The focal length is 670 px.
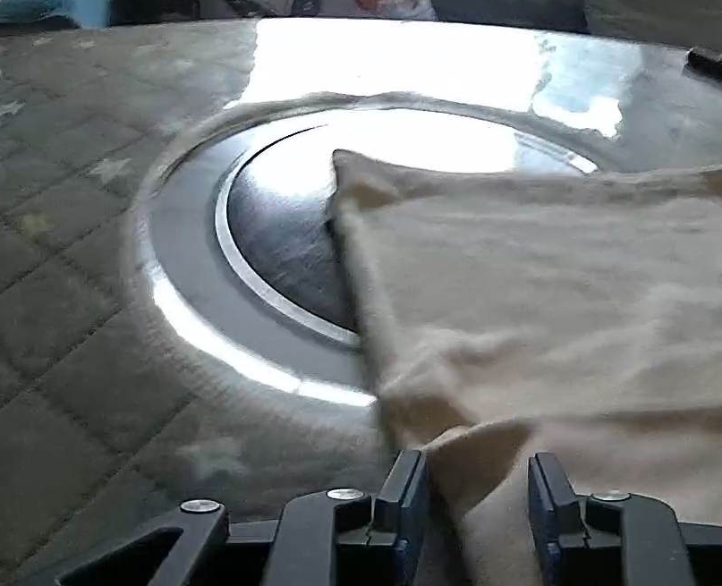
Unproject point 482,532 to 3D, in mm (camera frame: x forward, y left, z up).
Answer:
(172, -32, -66)

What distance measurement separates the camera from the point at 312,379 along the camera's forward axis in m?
0.249

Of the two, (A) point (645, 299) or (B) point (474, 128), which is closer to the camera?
(A) point (645, 299)

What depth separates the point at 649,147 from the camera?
0.451 meters

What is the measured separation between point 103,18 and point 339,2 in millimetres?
566

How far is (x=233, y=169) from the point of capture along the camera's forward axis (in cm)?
37.3

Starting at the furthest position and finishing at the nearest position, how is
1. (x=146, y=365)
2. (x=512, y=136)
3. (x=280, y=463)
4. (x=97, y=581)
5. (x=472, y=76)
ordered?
1. (x=472, y=76)
2. (x=512, y=136)
3. (x=146, y=365)
4. (x=280, y=463)
5. (x=97, y=581)

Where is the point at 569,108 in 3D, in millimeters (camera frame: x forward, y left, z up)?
(492, -160, 147)

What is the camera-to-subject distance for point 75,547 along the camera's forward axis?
0.181 m

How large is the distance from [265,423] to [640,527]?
158 mm

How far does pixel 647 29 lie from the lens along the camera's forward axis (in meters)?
1.894

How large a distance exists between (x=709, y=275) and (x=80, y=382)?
300mm

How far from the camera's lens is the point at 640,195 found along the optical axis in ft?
1.246

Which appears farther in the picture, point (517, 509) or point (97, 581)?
point (517, 509)

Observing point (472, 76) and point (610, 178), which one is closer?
point (610, 178)

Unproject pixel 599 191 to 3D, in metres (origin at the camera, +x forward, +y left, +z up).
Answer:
(0.379, -0.142, 0.062)

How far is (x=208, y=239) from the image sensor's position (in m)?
0.318

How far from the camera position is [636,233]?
34.4cm

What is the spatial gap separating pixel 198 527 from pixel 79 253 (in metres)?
0.238

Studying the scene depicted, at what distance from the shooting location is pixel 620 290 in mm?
302

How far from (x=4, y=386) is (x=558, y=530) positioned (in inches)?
8.34

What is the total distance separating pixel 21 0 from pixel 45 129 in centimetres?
101.8

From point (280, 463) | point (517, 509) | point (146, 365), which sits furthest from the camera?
point (146, 365)
